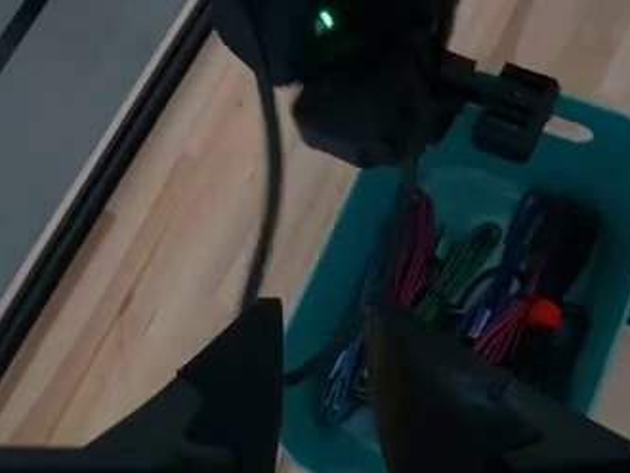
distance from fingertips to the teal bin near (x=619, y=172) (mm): 359
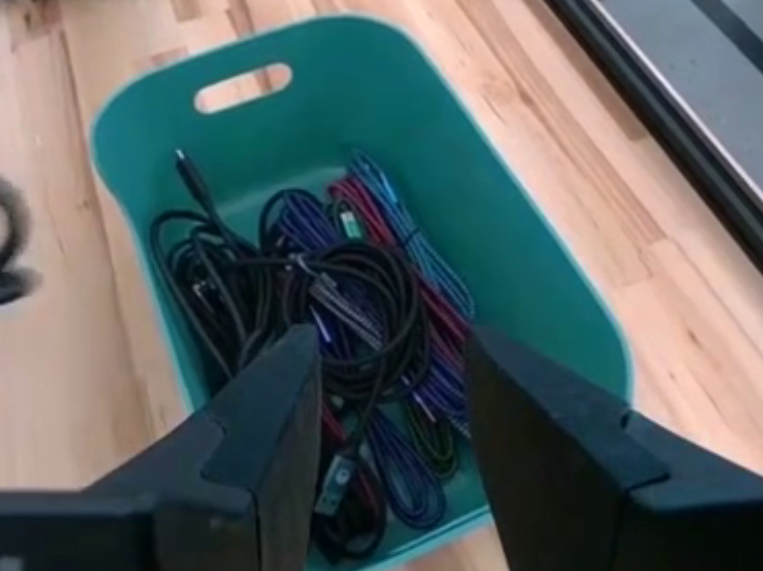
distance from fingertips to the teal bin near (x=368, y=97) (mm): 326
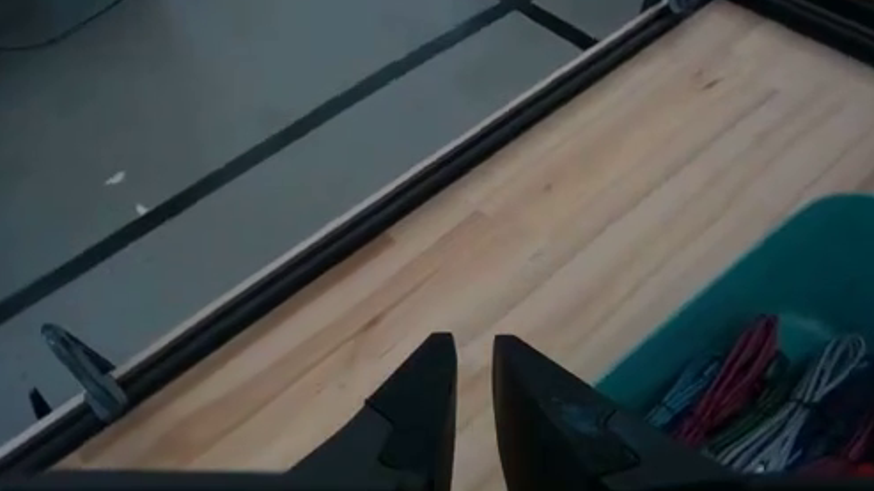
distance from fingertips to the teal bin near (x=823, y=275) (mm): 407
